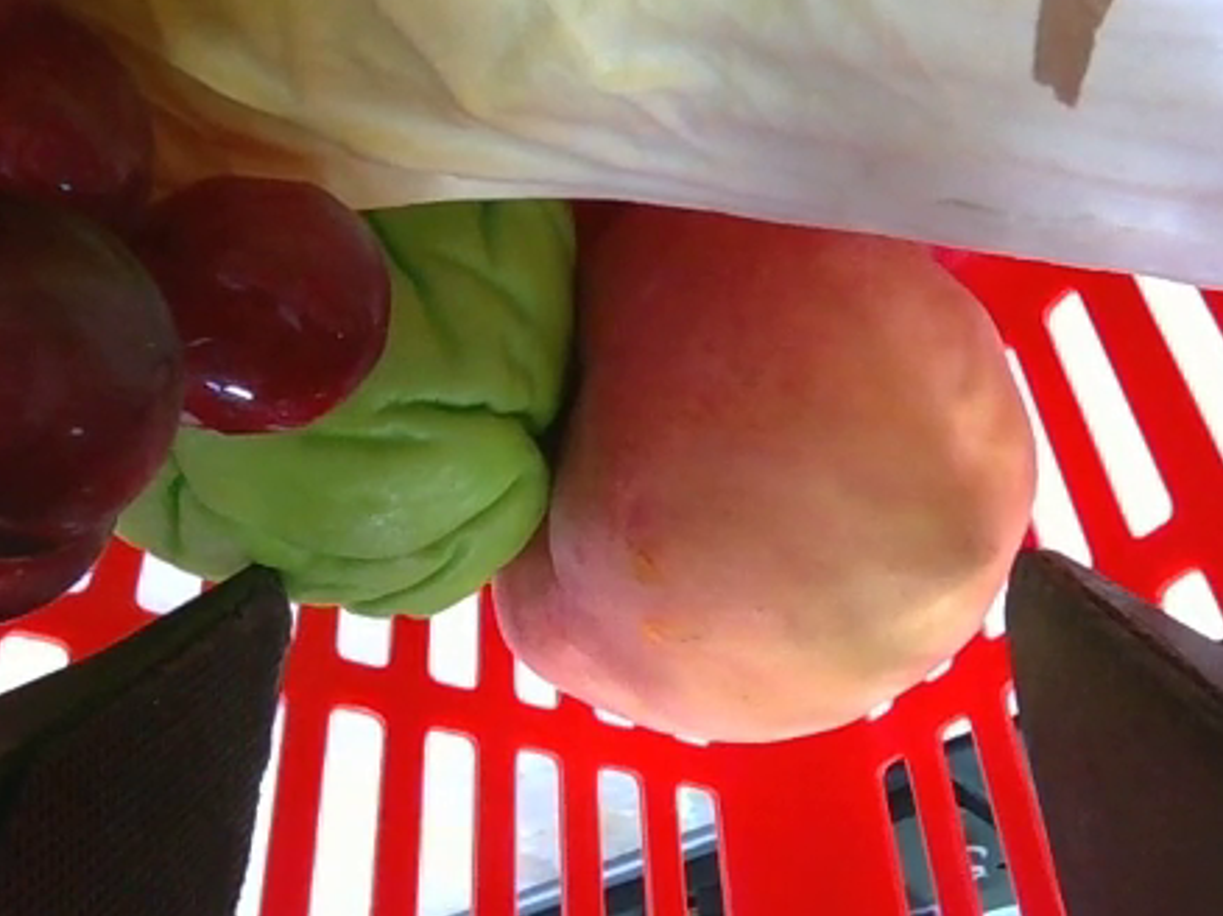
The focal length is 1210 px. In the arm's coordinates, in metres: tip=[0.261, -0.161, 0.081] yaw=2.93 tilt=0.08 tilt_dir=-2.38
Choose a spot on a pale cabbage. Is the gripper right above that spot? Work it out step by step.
Pale cabbage: at (797, 6)
Where the gripper would land: (656, 581)
Error right in the picture: about 0.008 m
Error up in the picture: about 0.082 m
Picture right, in the arm's axes = (cos(yaw), sin(yaw)) = (cos(2.93), sin(2.93)) = (-0.978, 0.210)
Picture up, in the arm's axes = (-sin(yaw), cos(yaw)) = (-0.210, -0.978)
Move = error right * picture right + error up * picture up = 0.008 * (-0.978, 0.210) + 0.082 * (-0.210, -0.978) = (-0.025, -0.079) m
Target = tip + move = (0.261, -0.161) + (-0.025, -0.079) = (0.236, -0.240) m
Length of the move = sqrt((-0.025)^2 + (-0.079)^2) = 0.083 m
Lined up (within 0.02 m)? 0.083 >= 0.02, so no
